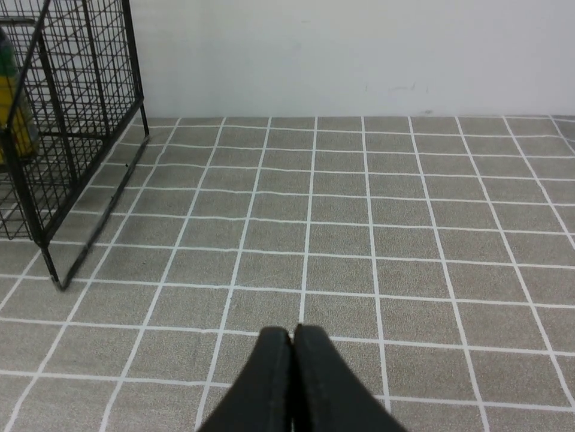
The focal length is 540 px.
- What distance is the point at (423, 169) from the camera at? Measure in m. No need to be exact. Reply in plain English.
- The depth is 0.51 m.
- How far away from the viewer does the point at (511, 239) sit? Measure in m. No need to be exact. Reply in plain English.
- Maybe 0.42 m.
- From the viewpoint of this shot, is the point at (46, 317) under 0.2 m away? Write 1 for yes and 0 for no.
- 0
